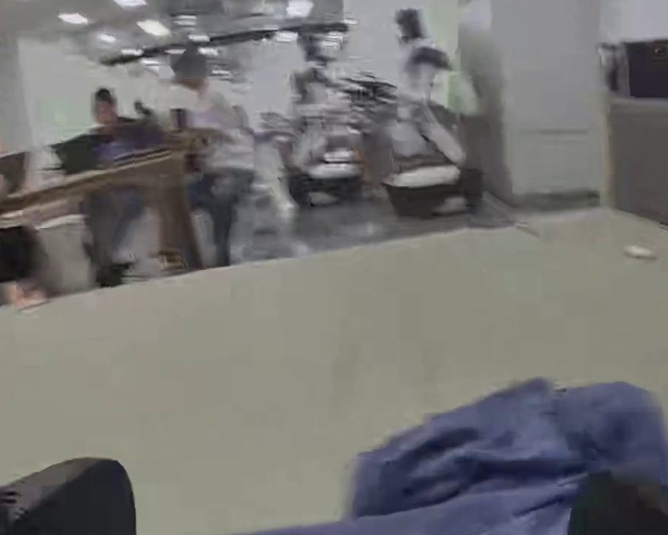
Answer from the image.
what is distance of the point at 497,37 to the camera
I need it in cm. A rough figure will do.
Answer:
Roughly 269cm from the viewpoint.
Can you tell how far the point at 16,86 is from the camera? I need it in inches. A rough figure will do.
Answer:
Estimated at 195in.
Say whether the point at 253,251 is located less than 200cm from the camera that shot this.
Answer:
No.
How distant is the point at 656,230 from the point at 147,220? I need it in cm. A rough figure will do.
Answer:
Close to 246cm.
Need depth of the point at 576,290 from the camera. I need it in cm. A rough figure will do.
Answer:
The point at 576,290 sits about 69cm away.
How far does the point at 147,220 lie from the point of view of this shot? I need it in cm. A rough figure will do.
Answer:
The camera is 237cm from the point at 147,220.
